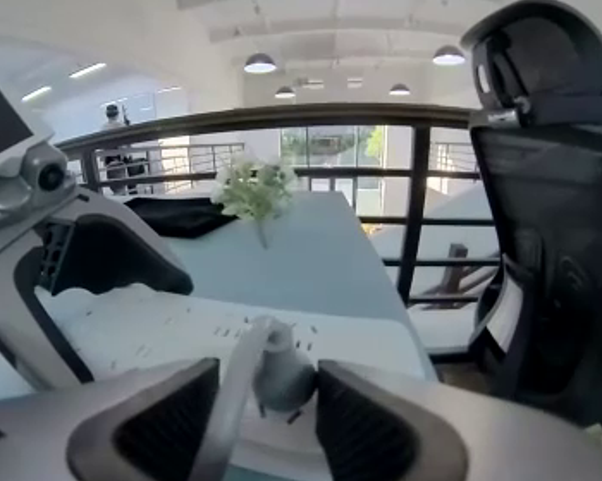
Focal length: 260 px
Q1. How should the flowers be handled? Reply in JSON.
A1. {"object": "white flowers", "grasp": "by the stem", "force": "gentle", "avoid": "squeezing the blooms"}

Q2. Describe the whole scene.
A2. A table with a pale cover stands beside a dark metal railing on an upper level, with white flowers, a black item and small dark bits scattered on it. Grey gripper parts fill the foreground, and a black mesh office chair stands on the right. Beyond the railing is a bright, white-walled space with hanging lamps, large windows and a person in the background.

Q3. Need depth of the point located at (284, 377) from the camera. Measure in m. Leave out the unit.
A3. 0.09

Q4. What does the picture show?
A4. It shows a robot gripper's view of a covered table with white flowers on it, next to a railing and a black office chair.

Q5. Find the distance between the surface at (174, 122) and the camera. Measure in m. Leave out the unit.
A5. 0.87

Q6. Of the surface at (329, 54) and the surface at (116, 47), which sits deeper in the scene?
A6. surface at (329, 54)

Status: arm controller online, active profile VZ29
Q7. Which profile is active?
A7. The active profile is VZ29.

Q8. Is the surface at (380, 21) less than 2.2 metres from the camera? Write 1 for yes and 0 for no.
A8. 0

